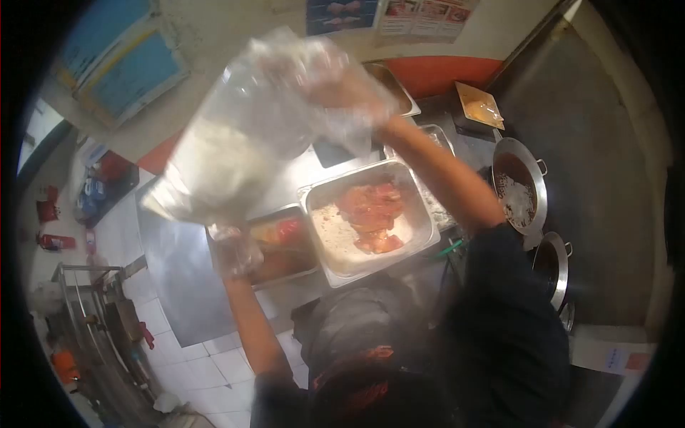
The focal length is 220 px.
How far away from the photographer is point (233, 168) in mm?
201

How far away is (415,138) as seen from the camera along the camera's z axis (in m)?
0.21

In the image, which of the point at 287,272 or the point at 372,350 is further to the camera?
the point at 287,272

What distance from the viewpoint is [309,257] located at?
1.996 feet

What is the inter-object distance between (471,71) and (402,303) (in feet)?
3.80

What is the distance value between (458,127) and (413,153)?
1110 mm

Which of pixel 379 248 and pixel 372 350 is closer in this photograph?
pixel 372 350

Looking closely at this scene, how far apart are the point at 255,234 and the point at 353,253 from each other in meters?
0.30

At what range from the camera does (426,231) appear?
0.63 metres

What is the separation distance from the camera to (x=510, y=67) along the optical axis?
2.697 feet

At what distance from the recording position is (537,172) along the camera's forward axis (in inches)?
33.69

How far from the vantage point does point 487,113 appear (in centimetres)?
103.8

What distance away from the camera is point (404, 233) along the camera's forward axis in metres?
0.67

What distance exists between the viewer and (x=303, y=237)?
61.6 centimetres

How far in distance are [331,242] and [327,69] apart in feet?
1.80

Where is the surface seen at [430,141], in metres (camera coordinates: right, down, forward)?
(0.088, -0.081, 0.217)

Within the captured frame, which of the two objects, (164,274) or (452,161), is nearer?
(452,161)

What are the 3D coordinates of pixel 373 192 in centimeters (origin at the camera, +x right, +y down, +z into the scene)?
(7.4, -6.8, 65.5)

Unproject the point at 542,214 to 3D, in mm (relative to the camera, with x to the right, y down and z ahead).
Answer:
(1022, -6, 814)

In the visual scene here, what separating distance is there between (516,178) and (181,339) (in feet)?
5.02

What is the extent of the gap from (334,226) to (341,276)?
0.19 metres
